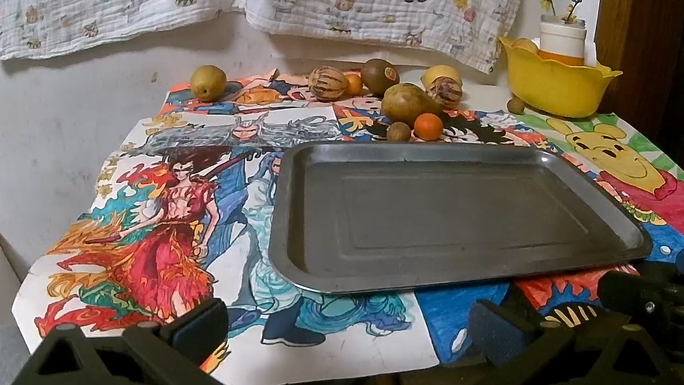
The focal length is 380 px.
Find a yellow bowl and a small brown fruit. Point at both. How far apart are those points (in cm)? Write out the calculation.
Yellow bowl: pixel (557, 88), depth: about 48.9 cm
Small brown fruit: pixel (326, 82), depth: about 49.6 cm
Difference in the image plane: about 34.9 cm
Depth difference = 49.6 - 48.9 = 0.7 cm
Distance = sqrt(difference in the image plane^2 + depth difference^2) = sqrt(34.9^2 + 0.7^2) = 34.9 cm
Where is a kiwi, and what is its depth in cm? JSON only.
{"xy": [380, 74], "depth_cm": 52.4}
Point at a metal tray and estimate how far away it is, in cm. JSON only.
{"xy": [365, 217], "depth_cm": 28.9}
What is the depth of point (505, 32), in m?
0.577
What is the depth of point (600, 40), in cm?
54.0
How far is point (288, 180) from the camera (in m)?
0.302
